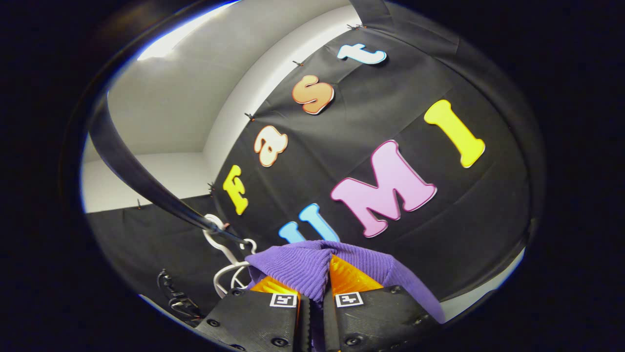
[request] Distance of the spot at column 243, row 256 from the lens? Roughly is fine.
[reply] approximately 92 centimeters
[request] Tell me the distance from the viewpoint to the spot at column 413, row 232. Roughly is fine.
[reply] approximately 46 centimeters
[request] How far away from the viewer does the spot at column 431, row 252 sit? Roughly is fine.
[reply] approximately 42 centimeters
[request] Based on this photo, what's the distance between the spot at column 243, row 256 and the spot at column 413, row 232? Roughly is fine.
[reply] approximately 106 centimeters
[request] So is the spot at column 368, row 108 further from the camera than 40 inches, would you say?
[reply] no
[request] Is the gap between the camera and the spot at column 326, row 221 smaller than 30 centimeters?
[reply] no
